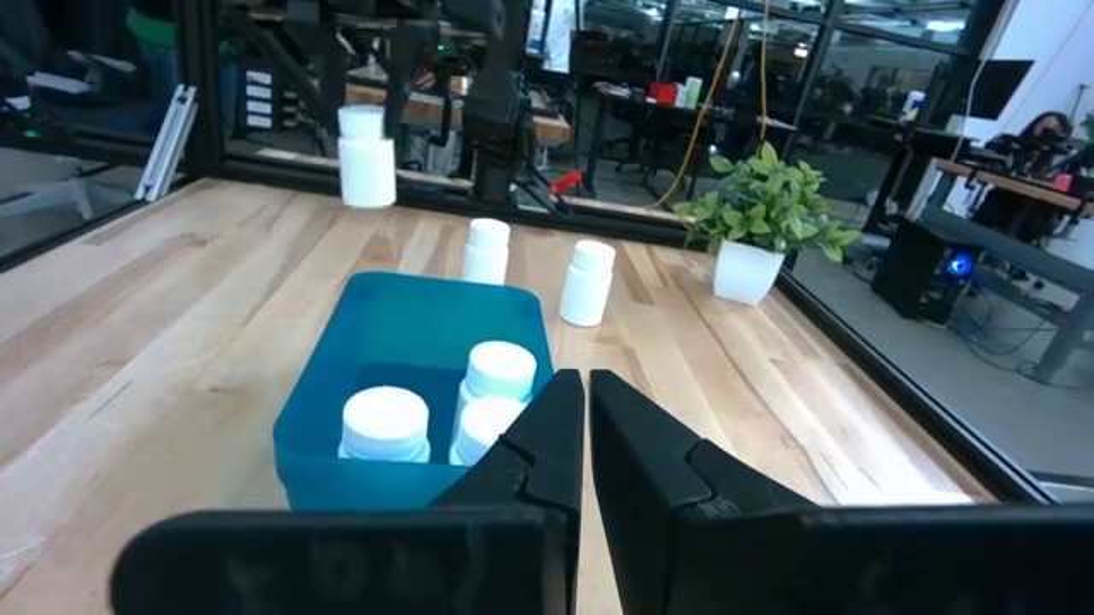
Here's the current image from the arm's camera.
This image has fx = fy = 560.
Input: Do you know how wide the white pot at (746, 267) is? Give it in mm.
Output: I'd estimate 62mm.
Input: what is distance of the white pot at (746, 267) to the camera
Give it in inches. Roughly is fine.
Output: 23in or so.
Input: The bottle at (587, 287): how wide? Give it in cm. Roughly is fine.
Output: I'd estimate 4cm.
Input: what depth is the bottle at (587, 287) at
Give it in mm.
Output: Close to 485mm.
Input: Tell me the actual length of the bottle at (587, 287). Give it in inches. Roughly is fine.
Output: 3in.
